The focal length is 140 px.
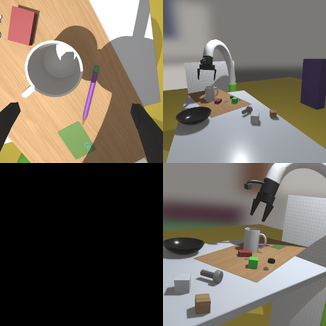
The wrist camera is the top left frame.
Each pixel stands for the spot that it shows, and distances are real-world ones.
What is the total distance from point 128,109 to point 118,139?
0.079m

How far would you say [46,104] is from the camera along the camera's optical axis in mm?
292

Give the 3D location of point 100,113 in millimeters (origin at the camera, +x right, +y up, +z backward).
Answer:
(42, -71, -305)

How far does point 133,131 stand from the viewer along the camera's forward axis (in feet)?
1.055

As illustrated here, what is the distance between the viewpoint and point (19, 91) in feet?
0.922

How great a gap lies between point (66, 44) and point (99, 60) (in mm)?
122

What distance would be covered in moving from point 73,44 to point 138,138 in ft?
0.847

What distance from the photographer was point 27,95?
19.4cm

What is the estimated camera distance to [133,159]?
0.341 meters

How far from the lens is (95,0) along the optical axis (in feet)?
0.820

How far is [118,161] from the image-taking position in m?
0.340

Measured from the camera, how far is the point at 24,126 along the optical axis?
0.987 ft

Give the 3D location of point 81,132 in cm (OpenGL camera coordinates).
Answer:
(0.0, -11.3, -31.2)

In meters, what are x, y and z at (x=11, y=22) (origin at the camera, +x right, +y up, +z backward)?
(-0.116, 0.097, -0.231)

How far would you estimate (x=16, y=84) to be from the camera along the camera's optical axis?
0.909 feet

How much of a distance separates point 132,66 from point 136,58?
18 mm
